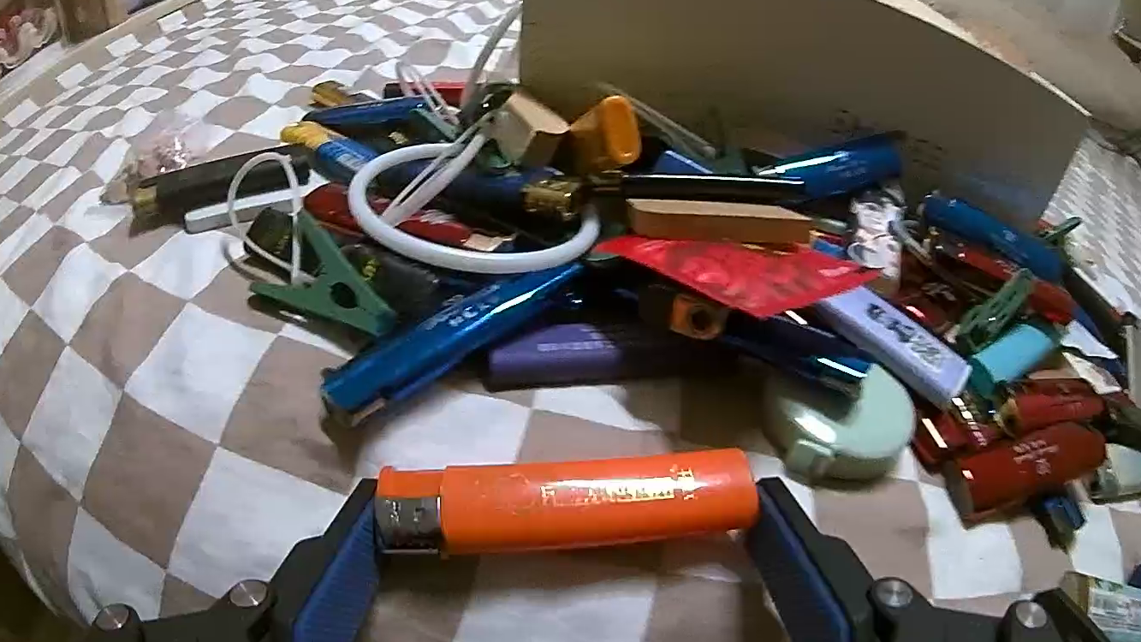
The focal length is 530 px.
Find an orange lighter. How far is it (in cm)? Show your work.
Position in the image: (571, 501)
Endpoints: (564, 462), (569, 549)
Apparent span = √((569 - 564)² + (549 - 462)²) = 87 px
Physical span ≈ 1.8 cm
Distance = focal length · physical span / apparent span = 530 · 1.8 / 87 = 11.0 cm
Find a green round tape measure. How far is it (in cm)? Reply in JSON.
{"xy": [841, 424], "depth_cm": 12.9}
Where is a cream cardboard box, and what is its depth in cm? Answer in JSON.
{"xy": [786, 44], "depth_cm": 18.8}
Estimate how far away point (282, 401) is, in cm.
12.7
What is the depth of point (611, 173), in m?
0.176
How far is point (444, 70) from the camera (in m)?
0.319
